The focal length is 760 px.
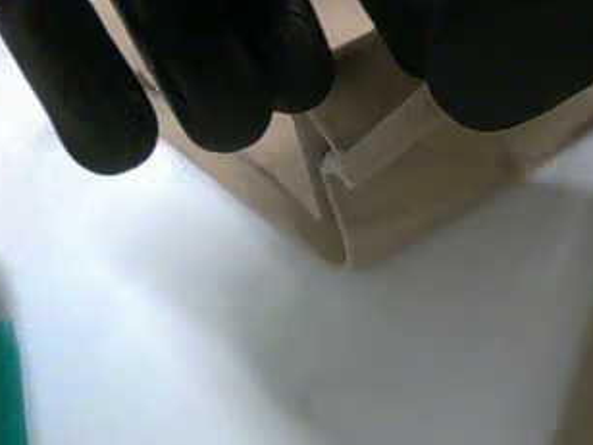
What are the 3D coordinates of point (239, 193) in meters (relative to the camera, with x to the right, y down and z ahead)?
(-0.015, -0.008, 0.208)

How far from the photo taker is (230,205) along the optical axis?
0.209 metres

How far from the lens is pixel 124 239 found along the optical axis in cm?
23.1

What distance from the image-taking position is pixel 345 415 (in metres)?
0.151

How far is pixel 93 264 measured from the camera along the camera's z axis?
0.765 ft

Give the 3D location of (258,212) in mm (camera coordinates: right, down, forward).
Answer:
(-10, -3, 200)

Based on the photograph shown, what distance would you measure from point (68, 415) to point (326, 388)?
77 mm

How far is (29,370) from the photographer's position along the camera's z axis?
21.9 cm

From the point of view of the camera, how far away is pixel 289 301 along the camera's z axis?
0.575ft

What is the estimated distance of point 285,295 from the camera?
177mm

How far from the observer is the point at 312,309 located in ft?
0.560

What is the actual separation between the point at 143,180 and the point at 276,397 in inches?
4.22

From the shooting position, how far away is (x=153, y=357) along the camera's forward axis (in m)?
0.191

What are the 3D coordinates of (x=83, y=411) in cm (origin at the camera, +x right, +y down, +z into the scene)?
(-5.3, 4.7, 19.4)
